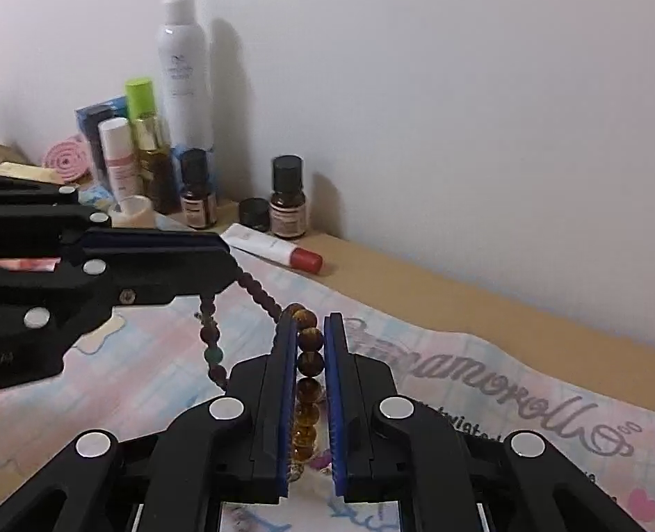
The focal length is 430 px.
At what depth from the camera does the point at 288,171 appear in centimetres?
39.5

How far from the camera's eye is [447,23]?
0.289 m

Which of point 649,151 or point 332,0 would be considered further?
point 332,0

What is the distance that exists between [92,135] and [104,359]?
283 millimetres

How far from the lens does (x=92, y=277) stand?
0.353ft

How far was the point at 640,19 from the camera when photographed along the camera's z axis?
0.687 ft

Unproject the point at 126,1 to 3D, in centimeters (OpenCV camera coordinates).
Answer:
(-24.9, -32.6, 41.5)

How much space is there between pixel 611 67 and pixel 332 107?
0.254 m

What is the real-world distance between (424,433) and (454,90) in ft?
1.022

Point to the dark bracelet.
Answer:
(207, 323)

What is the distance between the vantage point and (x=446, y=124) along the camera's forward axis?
1.113ft

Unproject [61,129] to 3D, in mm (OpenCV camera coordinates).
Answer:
(-474, -235, 627)

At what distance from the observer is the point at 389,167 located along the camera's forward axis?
390 millimetres

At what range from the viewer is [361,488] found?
2.86 inches

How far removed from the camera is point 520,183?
33.3 centimetres

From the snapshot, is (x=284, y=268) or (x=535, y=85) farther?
(x=284, y=268)

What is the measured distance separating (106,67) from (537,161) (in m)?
0.547

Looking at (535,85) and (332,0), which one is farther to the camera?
(332,0)
